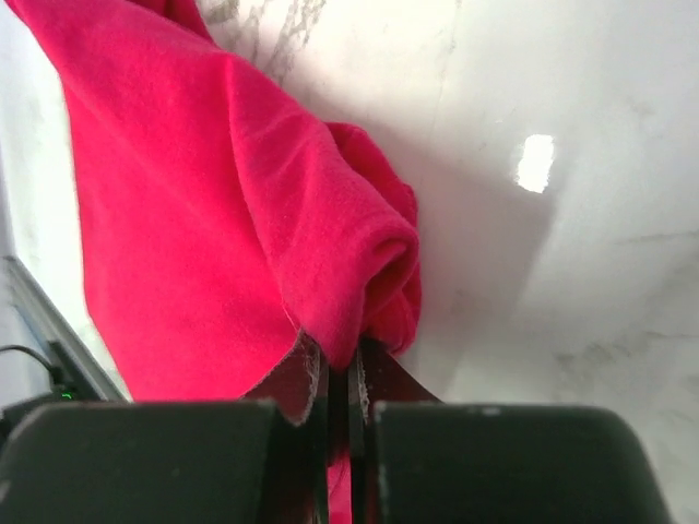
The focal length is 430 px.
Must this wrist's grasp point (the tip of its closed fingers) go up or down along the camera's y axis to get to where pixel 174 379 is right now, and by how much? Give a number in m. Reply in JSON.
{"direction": "down", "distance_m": 0.041}

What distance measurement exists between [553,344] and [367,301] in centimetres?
5.2

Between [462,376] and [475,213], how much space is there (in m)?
0.052

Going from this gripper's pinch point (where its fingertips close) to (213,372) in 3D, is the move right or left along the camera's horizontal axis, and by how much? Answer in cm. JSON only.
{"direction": "left", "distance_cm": 6.2}

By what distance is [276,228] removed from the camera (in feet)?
0.407

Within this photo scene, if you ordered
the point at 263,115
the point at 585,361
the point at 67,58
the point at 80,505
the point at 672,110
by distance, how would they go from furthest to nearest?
1. the point at 67,58
2. the point at 263,115
3. the point at 585,361
4. the point at 672,110
5. the point at 80,505

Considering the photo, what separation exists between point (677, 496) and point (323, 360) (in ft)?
0.299

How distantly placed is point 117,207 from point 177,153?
9.1 cm

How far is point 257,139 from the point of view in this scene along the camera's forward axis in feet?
0.446

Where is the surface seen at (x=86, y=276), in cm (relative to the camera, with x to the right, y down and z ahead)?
(-16.8, 0.9, 27.3)

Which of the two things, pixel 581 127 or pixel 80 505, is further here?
pixel 581 127

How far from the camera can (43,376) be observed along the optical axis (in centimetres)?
51.2

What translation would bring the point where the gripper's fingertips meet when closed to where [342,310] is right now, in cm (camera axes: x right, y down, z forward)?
(0.1, -0.9, -4.5)

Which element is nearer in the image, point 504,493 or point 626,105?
point 504,493

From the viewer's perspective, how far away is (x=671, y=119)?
0.089 metres

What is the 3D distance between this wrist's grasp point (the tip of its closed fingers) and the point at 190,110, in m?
0.095

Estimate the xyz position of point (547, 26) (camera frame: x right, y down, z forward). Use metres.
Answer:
(0.048, -0.057, 0.101)

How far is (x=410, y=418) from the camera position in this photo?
3.3 cm

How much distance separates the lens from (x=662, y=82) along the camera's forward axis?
8.9cm

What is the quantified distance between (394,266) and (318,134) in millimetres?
50

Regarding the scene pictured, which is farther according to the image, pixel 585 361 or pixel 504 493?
pixel 585 361

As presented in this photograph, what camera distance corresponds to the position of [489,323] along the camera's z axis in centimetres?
12.6

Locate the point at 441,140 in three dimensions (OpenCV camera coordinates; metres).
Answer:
(0.028, -0.036, 0.125)

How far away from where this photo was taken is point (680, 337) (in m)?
0.095

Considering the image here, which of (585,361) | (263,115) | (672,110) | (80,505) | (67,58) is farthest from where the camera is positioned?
(67,58)

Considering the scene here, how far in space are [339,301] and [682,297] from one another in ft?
0.253

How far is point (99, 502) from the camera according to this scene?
3.0 cm
